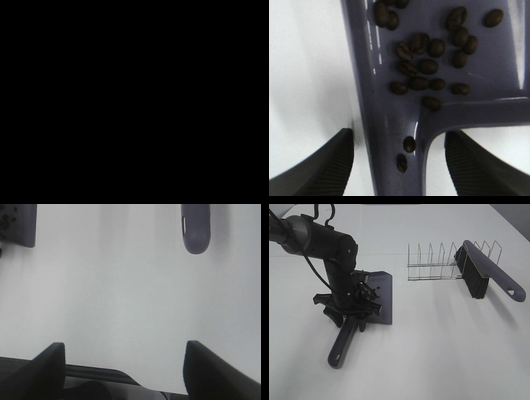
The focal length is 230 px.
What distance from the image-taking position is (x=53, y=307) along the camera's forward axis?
418mm

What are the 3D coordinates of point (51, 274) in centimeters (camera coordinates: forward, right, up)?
(41.9, -14.3, 5.0)

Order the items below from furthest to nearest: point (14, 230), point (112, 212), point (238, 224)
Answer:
point (14, 230), point (112, 212), point (238, 224)

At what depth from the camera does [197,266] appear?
364mm

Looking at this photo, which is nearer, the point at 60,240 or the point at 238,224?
the point at 238,224

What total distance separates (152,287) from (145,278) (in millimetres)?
19

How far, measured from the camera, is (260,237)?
0.34m

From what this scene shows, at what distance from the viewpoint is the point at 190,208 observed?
0.775ft

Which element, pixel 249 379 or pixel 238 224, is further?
pixel 238 224

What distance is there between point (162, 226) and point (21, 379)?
34.2 cm

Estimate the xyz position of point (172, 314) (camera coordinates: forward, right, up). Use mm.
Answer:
(372, 67, -21)

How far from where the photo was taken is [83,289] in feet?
1.33

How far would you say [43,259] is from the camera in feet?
1.39

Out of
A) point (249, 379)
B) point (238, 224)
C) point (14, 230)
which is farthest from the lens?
point (14, 230)

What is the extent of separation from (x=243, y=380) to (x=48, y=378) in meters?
0.07

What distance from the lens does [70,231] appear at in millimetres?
412

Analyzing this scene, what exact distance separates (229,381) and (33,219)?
1.450 feet

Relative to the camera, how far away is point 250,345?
34.7 centimetres

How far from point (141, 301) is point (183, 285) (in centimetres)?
7.1

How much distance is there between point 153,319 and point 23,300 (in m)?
0.24

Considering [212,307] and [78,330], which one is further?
[78,330]

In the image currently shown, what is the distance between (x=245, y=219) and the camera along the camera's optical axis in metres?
0.35

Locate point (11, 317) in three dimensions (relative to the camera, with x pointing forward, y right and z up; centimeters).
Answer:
(43.7, -22.3, -3.0)
